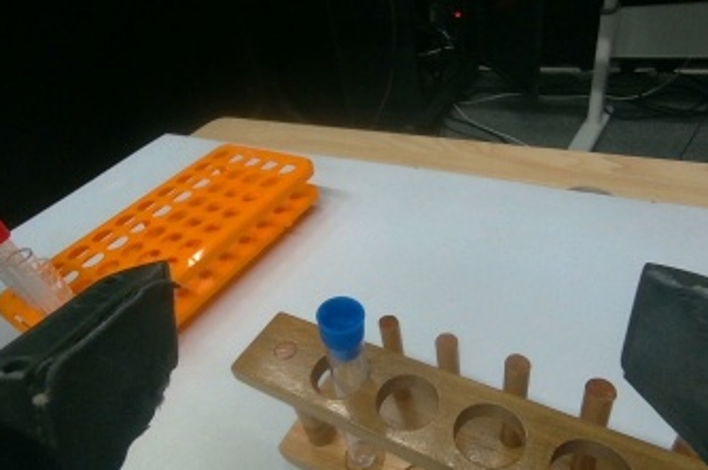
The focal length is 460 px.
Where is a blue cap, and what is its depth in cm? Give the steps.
Pixel: (340, 312)
Edges: (340, 297), (340, 358)
Span in the image = 358 - 297 = 61 px
Real span: about 2.1 cm
Depth = focal length * real span / span in the image = 460 * 2.1 / 61 = 15.8 cm
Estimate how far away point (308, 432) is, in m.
0.228
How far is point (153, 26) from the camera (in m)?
1.316
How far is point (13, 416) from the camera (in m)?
0.055
